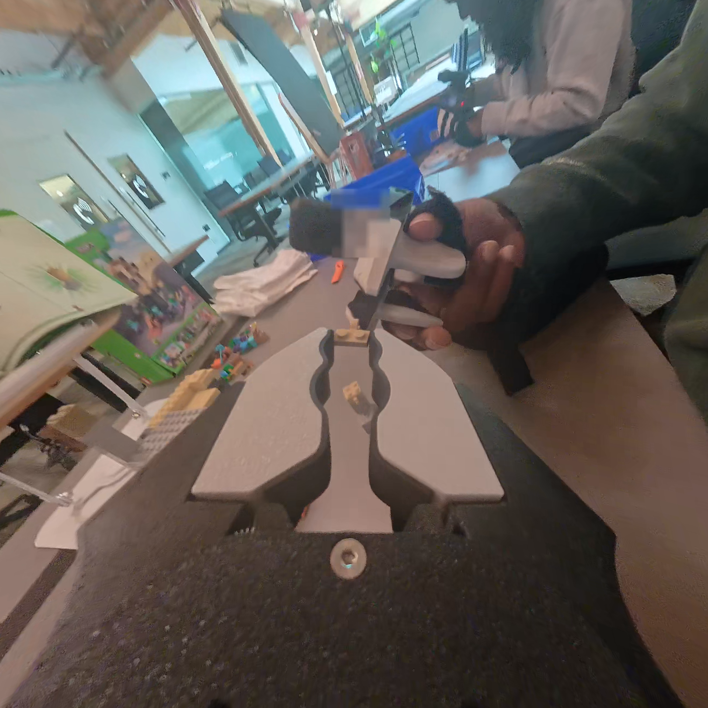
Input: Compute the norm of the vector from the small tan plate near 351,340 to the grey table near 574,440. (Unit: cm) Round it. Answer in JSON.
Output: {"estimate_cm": 18}
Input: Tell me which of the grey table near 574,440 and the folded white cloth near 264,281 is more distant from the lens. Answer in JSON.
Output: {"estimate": "folded white cloth"}
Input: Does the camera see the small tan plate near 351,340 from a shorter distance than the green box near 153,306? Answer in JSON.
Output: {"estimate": true}
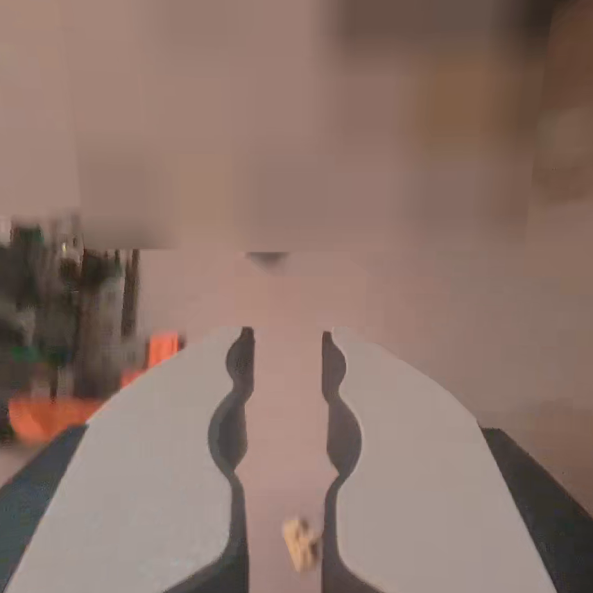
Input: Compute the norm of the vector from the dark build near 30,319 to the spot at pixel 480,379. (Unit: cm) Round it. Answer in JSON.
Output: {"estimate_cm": 24}
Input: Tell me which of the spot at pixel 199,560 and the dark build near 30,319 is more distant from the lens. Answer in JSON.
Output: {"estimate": "dark build near 30,319"}
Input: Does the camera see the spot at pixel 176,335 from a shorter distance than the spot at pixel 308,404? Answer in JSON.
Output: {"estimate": false}
